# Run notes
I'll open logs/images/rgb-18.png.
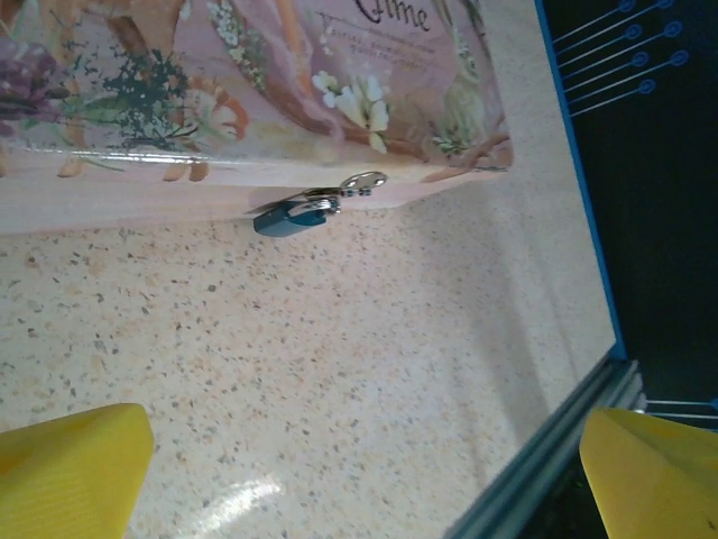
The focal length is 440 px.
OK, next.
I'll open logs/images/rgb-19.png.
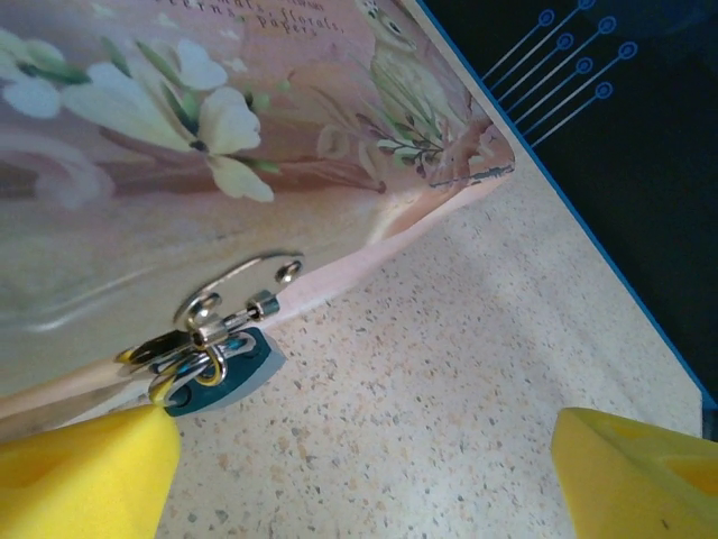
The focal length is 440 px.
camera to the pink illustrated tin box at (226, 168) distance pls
0.066 m.
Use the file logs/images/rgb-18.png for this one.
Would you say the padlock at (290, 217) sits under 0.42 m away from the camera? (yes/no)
Yes.
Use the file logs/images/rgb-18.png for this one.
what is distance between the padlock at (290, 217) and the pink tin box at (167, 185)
0.070 m.
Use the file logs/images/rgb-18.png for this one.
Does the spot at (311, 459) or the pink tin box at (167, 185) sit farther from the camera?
The spot at (311, 459).
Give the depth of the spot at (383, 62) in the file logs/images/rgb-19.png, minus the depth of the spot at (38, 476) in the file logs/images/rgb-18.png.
0.053 m.
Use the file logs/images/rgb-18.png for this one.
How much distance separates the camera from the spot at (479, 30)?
0.244 m.
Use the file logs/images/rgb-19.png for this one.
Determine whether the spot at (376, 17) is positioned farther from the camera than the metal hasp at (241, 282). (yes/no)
Yes.
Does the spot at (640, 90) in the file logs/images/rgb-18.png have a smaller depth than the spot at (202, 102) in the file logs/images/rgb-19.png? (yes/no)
No.
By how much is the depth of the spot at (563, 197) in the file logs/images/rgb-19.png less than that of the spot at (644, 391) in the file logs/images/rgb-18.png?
0.105 m.
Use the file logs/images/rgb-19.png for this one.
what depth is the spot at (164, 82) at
0.067 m.
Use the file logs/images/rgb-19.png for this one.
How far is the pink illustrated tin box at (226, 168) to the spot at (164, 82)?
0.017 m.
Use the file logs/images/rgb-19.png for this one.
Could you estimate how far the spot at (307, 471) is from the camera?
0.137 m.
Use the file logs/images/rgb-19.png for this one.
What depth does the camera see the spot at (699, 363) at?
0.487 m.
